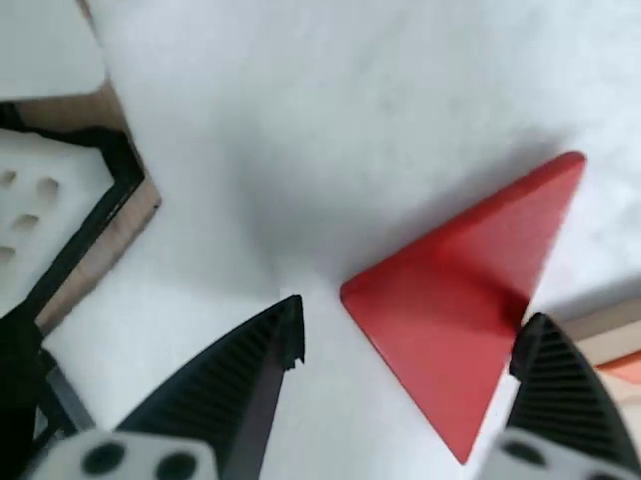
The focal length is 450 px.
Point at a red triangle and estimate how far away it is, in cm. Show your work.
Pixel: (456, 291)
Edge pixels: (390, 256), (525, 310)
Size in pixels = sqrt((525 - 390)^2 + (310 - 256)^2) = 145 px
Real size: about 4.1 cm
Depth = focal length * real size / size in pixels = 450 * 4.1 / 145 = 12.7 cm
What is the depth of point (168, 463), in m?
0.071
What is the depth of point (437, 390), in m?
0.135
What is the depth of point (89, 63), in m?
0.103
